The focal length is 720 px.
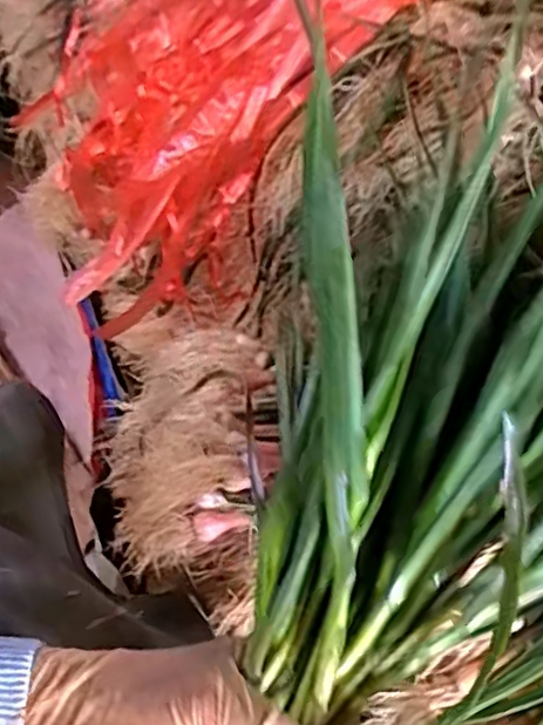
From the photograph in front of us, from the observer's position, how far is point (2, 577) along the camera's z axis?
1.119ft

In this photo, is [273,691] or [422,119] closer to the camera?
[273,691]

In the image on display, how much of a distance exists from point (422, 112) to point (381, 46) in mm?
63

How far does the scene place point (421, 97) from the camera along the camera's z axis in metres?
0.50

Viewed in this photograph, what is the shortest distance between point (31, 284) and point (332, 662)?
93.6 centimetres

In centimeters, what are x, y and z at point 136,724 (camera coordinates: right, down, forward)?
(-5.4, 14.5, 26.4)

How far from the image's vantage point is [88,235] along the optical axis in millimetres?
782

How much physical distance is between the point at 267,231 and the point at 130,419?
194mm

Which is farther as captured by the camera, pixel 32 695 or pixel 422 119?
pixel 422 119

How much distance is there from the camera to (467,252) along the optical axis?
41.9 cm

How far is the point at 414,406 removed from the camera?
1.164ft

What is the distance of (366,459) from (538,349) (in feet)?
0.35

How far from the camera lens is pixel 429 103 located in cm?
49.5

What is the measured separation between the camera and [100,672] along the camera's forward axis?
0.918 feet

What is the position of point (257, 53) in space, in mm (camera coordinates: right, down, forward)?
(-12, -214, 560)

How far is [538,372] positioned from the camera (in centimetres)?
36.7

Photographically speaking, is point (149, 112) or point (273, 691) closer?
point (273, 691)

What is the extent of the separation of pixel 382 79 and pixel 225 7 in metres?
0.17

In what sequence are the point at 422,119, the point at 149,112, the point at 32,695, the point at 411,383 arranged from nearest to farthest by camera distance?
the point at 32,695
the point at 411,383
the point at 422,119
the point at 149,112

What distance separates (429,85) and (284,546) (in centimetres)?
33.1

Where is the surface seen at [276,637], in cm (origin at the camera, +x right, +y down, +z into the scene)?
(0.2, 12.1, 29.6)

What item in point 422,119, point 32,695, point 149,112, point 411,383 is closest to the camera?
point 32,695

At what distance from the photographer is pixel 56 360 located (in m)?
0.89
